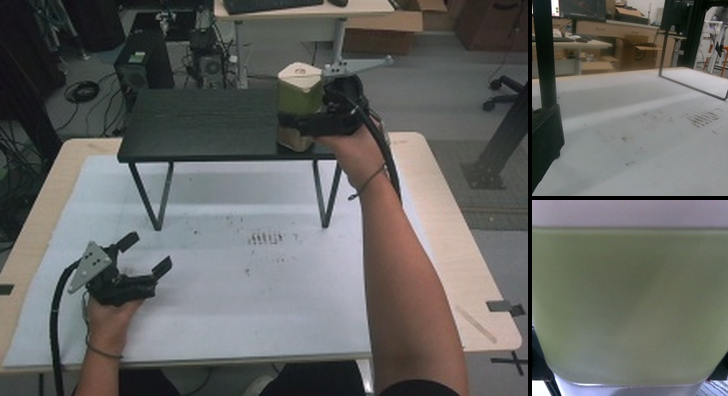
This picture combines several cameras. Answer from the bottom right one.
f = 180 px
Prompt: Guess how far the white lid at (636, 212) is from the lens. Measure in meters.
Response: 0.037 m

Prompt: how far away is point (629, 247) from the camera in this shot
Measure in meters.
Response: 0.041 m

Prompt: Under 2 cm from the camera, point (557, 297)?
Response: No

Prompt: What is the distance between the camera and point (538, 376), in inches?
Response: 3.1 in

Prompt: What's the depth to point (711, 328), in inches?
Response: 2.4 in

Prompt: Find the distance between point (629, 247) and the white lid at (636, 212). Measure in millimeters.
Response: 7 mm

